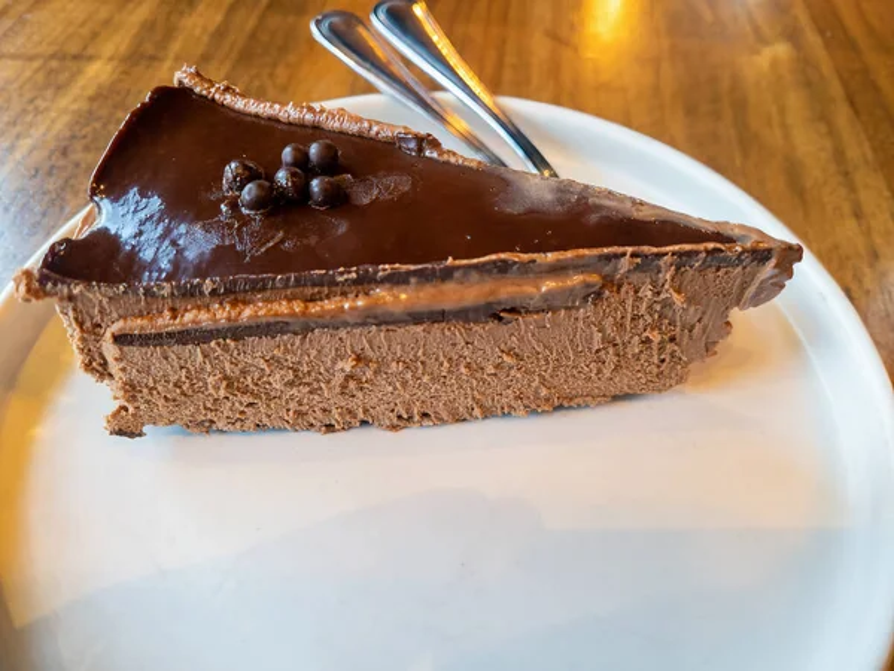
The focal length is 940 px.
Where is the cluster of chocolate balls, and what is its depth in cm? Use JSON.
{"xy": [288, 179], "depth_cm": 15.7}
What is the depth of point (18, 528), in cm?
16.0
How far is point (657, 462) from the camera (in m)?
0.168
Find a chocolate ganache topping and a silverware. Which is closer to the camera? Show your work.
Chocolate ganache topping: at (304, 236), depth ≈ 15.6 cm
Silverware: at (389, 73), depth ≈ 21.8 cm
Comparison: 15.6 < 21.8
Answer: chocolate ganache topping
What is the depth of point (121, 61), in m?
0.254
